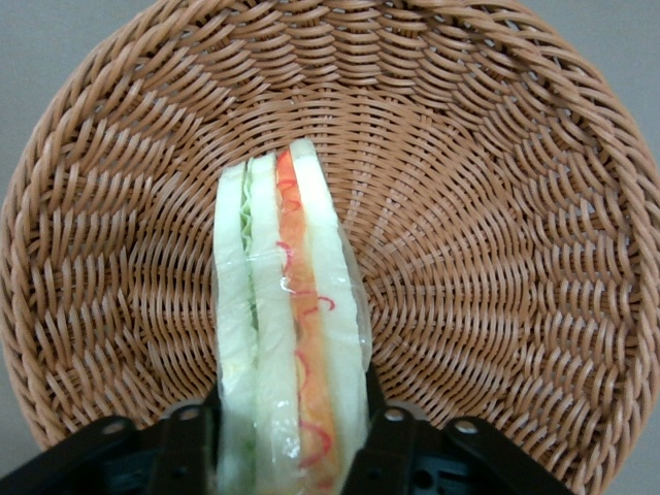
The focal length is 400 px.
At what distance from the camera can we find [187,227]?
0.686 ft

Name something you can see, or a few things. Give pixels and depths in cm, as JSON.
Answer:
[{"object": "sandwich", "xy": [291, 331], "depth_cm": 13.8}]

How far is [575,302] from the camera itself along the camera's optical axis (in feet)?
0.638

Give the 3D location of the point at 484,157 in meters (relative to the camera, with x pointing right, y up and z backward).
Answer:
(0.078, 0.049, -0.206)

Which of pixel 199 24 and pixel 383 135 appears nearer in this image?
pixel 199 24

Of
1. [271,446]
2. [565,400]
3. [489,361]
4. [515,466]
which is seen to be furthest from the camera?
[489,361]

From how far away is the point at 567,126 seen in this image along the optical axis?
0.167 metres

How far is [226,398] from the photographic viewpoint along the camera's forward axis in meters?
0.131

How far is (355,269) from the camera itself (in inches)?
6.20

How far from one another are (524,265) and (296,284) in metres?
0.132

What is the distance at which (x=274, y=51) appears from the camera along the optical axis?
0.180 meters

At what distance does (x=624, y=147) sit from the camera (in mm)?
160

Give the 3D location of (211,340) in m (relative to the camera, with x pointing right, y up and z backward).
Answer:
(-0.066, -0.048, -0.216)

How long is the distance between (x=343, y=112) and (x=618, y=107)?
4.66 inches

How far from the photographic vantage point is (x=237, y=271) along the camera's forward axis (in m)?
0.151

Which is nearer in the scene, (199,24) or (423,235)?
(199,24)

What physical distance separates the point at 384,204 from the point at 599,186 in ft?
0.317

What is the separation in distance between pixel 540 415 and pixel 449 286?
0.258ft
